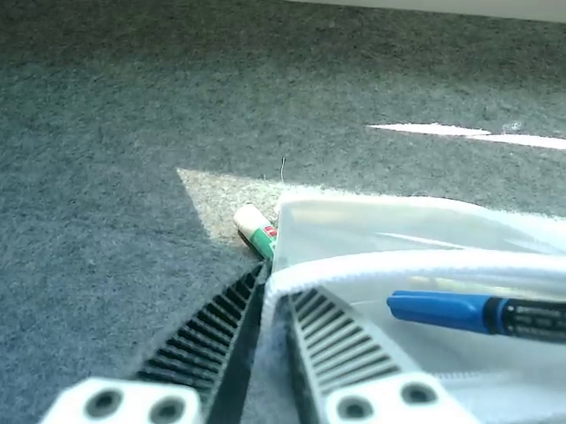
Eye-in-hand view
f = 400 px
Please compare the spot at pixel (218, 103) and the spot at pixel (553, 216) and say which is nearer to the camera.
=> the spot at pixel (553, 216)
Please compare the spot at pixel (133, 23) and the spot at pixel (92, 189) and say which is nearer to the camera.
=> the spot at pixel (92, 189)
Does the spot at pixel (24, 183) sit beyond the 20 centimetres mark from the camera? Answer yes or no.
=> yes
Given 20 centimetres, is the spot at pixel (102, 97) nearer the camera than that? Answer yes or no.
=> no
